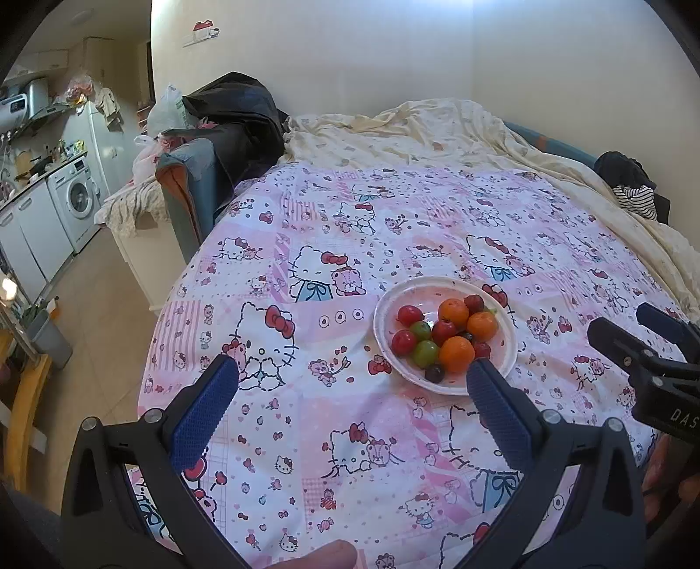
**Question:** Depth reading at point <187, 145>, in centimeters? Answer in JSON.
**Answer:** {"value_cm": 43.1}

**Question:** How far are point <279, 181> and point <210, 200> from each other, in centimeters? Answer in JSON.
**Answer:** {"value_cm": 17.1}

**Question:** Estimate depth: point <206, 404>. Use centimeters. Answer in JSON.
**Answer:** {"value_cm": 7.7}

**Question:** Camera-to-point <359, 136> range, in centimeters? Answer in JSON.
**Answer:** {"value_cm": 118.9}

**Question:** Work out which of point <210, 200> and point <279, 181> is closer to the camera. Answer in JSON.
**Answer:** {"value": "point <210, 200>"}

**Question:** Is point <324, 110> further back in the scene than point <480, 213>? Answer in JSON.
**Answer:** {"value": true}

